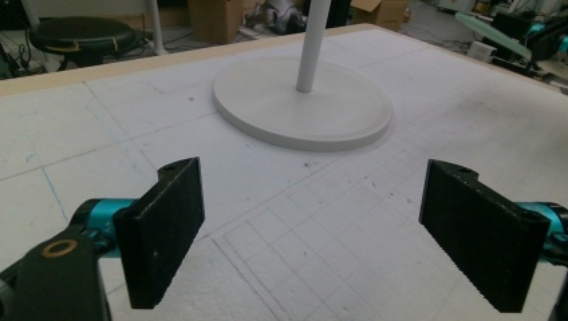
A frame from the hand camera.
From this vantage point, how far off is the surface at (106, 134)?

About 25.4 cm.

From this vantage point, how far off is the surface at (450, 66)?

About 53.3 cm.

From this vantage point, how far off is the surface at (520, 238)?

About 6.4 cm.

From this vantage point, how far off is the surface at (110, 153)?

About 23.7 cm.

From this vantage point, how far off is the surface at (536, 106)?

About 43.0 cm.

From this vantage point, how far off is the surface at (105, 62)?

About 100.4 cm.

